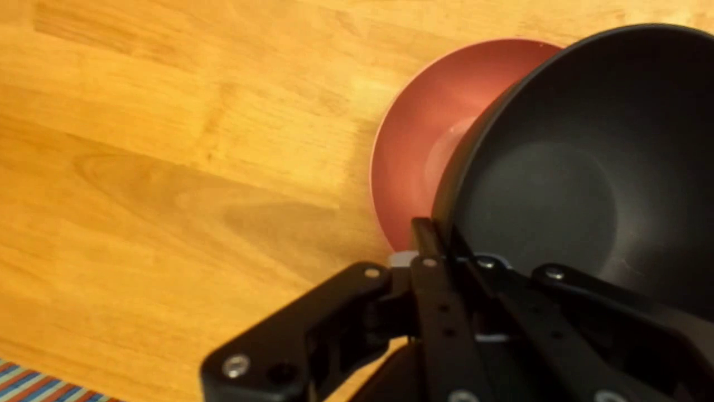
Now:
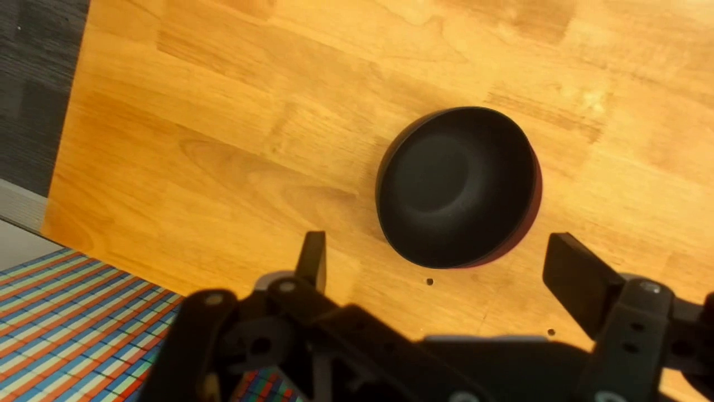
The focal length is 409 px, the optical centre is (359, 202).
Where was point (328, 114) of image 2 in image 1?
[284, 95]
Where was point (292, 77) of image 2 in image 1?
[226, 48]
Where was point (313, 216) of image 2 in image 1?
[274, 250]
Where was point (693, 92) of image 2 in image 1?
out of view
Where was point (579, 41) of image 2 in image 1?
out of view
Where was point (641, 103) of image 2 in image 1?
out of view
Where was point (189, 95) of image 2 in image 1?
[83, 91]
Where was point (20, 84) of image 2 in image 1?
out of view
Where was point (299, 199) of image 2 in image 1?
[252, 225]
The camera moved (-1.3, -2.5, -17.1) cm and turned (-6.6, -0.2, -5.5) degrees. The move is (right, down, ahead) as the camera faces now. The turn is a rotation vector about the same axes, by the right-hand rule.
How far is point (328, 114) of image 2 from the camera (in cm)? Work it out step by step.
Match in image 1: (284, 95)
Lens distortion: small
With the camera's turn undone = (284, 95) rotated by (6.6, 0.2, 5.5) degrees = (296, 36)
Disparity in y = 36 - 114 = -78 px
Pixels from centre = 36 - 202 = -166 px
Depth = (focal length * move down - pixels from centre * move ahead) / disparity = (409 * (-2.5) - (-166) * (-17.1)) / (-78) = (-1022.5 - 2838.6) / (-78) = -3861.1 / (-78) = 49.5 cm
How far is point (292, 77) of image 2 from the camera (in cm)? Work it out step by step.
Match in image 1: (226, 48)
Lens distortion: small
With the camera's turn undone = (226, 48) rotated by (6.6, 0.2, 5.5) degrees = (239, -21)
Disparity in y = -21 - 77 = -98 px
Pixels from centre = -21 - 202 = -223 px
Depth = (focal length * move down - pixels from centre * move ahead) / disparity = (409 * (-2.5) - (-223) * (-17.1)) / (-98) = (-1022.5 - 3813.3) / (-98) = -4835.8 / (-98) = 49.3 cm
